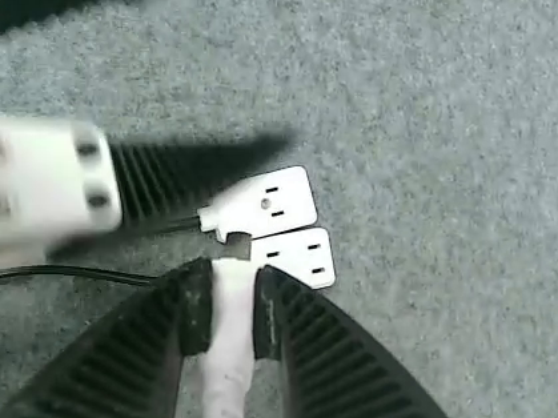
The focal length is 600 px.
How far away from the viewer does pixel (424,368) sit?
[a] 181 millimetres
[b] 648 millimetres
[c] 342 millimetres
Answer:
c
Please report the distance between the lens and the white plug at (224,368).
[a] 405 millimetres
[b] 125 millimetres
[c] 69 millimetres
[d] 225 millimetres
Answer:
b
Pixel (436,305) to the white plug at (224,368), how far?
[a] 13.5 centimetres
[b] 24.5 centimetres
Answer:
b
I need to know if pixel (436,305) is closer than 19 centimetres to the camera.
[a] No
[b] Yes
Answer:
a
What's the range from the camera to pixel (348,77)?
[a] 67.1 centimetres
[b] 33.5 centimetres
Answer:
b
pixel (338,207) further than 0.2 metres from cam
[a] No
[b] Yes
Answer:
b
